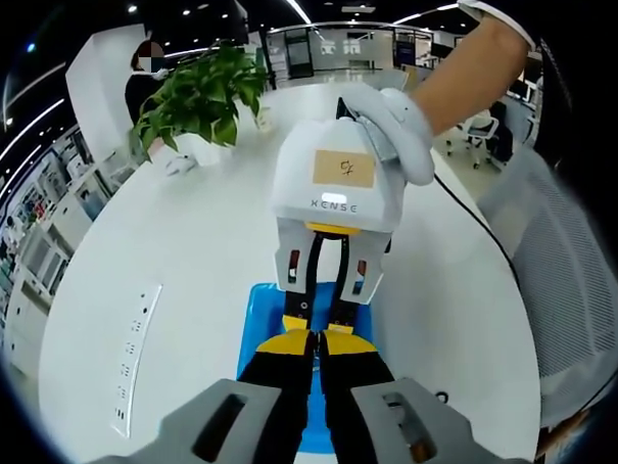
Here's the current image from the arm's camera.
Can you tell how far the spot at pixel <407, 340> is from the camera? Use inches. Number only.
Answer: 8.0
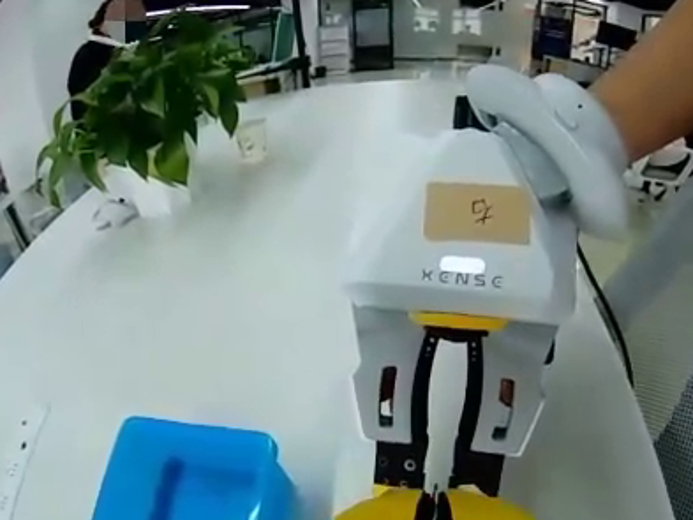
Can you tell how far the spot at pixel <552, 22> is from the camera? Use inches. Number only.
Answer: 164.3
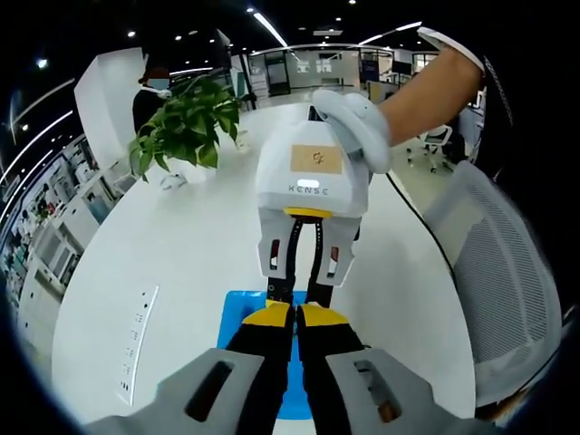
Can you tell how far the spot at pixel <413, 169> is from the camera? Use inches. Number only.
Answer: 71.4
